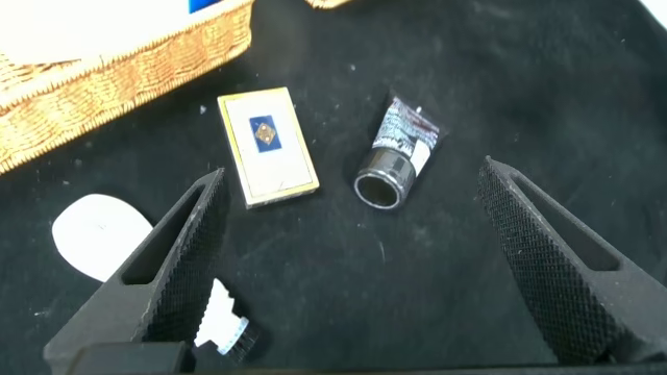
Which of point (x=83, y=36) or the brush at pixel (x=96, y=234) is the shorter distance from the camera? Reply in plain English. Answer: It looks like the brush at pixel (x=96, y=234) is nearer.
Which of point (x=149, y=309) or point (x=212, y=63) is the shorter distance from the camera? Reply in plain English. Answer: It looks like point (x=149, y=309) is nearer.
Which of point (x=556, y=103) or point (x=306, y=98) is the shorter distance from the camera? Reply in plain English. Answer: It looks like point (x=306, y=98) is nearer.
Which of point (x=393, y=55) or point (x=131, y=244) is the shorter distance from the camera? Reply in plain English. Answer: It looks like point (x=131, y=244) is nearer.
Please estimate how far point (x=131, y=244) lies from the brush at pixel (x=96, y=234). Reply in plain English. Answer: ~2.1 centimetres
